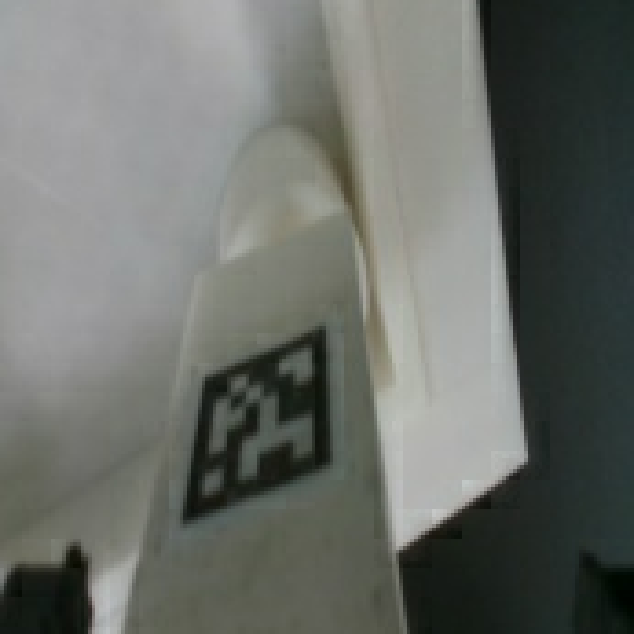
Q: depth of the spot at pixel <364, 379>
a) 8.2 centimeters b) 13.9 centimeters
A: a) 8.2 centimeters
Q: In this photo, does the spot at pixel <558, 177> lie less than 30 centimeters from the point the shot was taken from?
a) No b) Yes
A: b) Yes
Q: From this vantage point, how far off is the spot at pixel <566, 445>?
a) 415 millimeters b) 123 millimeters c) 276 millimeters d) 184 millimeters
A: d) 184 millimeters
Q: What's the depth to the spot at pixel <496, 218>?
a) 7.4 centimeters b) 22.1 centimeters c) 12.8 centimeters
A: c) 12.8 centimeters
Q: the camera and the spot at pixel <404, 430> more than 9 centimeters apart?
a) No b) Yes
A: b) Yes
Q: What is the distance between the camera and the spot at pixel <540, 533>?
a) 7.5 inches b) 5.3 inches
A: a) 7.5 inches
